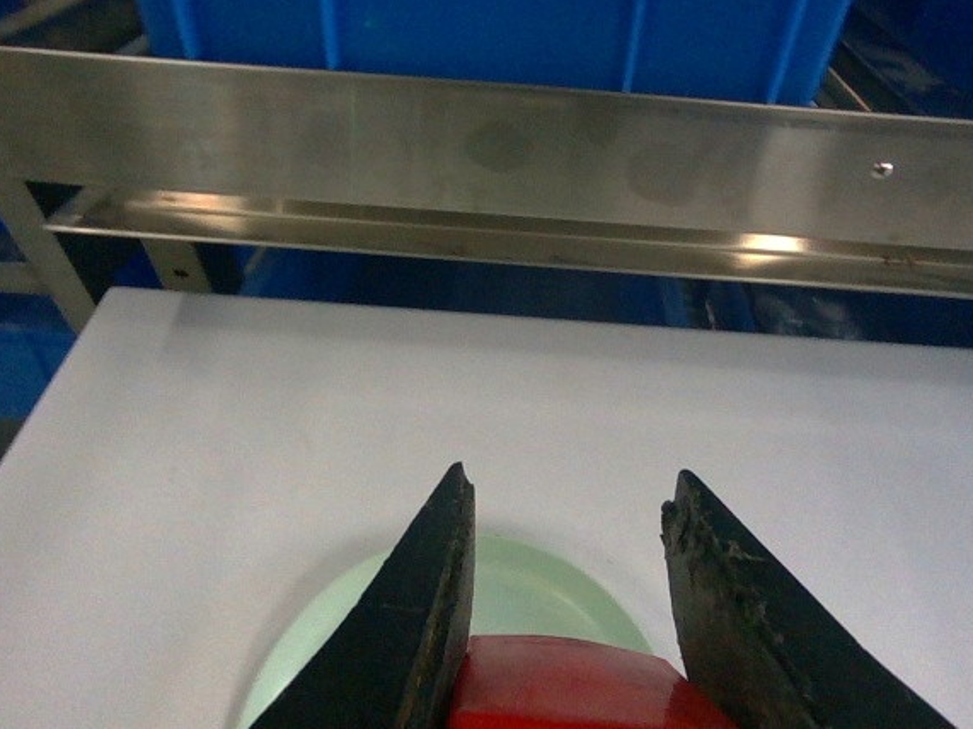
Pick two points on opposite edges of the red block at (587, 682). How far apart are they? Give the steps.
Actual size ~ 2.8 cm
Edges: (457, 682), (685, 682)
Size in the image = 685 - 457 = 228 px
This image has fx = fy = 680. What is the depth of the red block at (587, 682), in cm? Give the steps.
Distance = focal length * actual size / size in the image = 680 * 2.8 / 228 = 8.4 cm
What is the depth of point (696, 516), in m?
0.084
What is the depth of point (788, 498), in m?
0.381
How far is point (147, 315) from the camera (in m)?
0.447
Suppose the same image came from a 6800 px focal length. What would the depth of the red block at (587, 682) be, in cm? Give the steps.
Distance = focal length * actual size / size in the image = 6800 * 2.8 / 228 = 83.5 cm
